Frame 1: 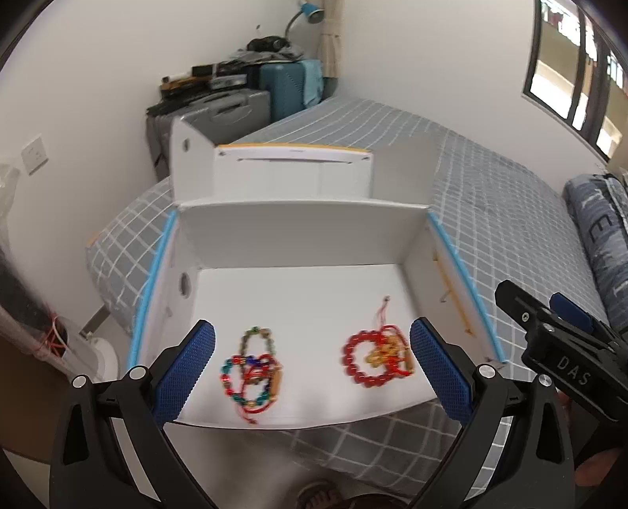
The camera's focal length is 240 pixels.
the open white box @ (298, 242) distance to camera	32.9 cm
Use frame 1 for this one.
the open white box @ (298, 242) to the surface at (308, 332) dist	12.1 cm
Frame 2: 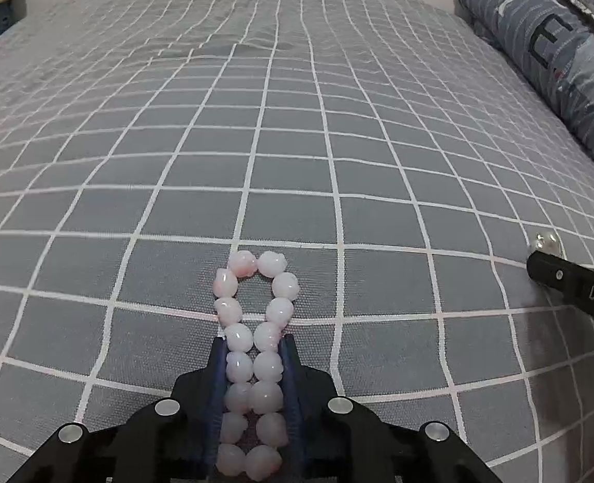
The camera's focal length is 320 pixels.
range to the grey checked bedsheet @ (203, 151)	19.4 cm
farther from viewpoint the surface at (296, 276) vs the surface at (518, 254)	the surface at (518, 254)
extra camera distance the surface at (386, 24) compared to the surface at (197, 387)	47.2 cm
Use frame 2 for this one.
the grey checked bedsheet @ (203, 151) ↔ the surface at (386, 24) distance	61.2 cm
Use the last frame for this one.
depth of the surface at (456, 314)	13.8 cm
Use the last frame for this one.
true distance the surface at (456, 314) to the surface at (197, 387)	12.0 cm
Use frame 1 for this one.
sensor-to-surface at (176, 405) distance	6.7 cm
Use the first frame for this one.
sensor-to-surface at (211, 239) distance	30.2 cm
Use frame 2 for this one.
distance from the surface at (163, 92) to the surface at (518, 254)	31.4 cm
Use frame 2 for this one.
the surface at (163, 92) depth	25.6 cm
